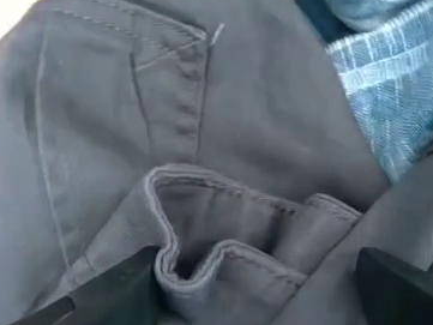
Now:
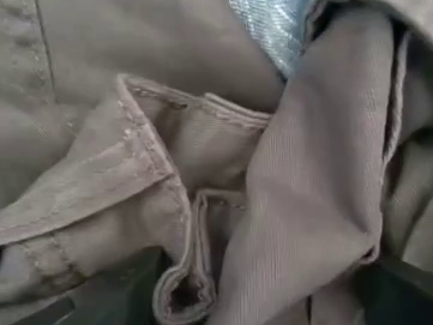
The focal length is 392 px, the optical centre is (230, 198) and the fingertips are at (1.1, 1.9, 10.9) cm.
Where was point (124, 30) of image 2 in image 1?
[270, 136]
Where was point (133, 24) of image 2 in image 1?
[280, 134]
